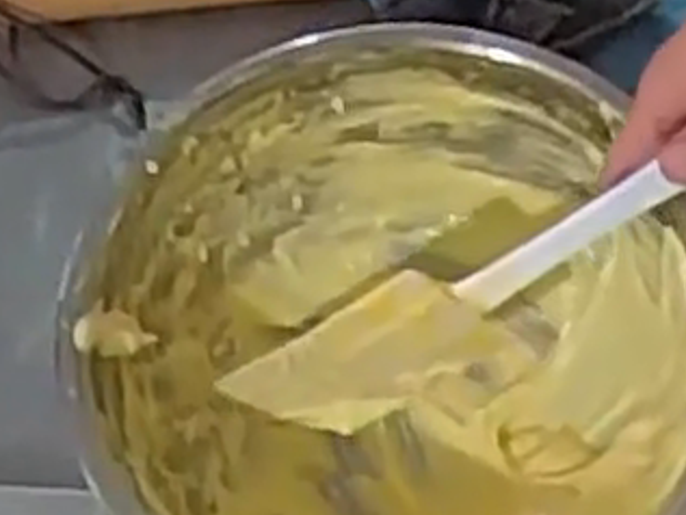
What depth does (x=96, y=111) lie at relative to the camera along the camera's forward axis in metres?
0.583

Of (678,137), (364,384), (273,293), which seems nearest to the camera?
(678,137)

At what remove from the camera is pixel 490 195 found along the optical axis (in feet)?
1.680

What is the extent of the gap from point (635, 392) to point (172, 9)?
242 mm

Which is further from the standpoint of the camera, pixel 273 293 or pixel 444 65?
pixel 273 293

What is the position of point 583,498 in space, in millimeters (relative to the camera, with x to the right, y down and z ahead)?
(76, 77, 466)

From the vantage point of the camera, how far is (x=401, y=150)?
1.654 ft

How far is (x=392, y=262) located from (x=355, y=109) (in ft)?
0.228

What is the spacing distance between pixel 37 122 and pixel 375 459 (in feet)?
0.625

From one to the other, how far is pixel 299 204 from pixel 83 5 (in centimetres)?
14.1

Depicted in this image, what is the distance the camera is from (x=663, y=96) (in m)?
0.374

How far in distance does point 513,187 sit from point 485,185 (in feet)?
0.042

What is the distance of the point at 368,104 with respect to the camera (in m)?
0.485

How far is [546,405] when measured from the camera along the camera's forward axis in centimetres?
50.7

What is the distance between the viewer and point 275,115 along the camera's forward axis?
476 mm

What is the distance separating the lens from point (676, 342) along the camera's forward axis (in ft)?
1.506

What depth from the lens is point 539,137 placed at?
48.3 centimetres

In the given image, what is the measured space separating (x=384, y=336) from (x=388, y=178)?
0.090 m

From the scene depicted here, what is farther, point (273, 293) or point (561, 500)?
point (273, 293)

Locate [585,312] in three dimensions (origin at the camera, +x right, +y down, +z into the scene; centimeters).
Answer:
(8.3, 1.9, 50.4)

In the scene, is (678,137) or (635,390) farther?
(635,390)

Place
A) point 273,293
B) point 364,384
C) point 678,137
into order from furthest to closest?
1. point 273,293
2. point 364,384
3. point 678,137

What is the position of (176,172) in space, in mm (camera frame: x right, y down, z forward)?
(-50, -26, 463)
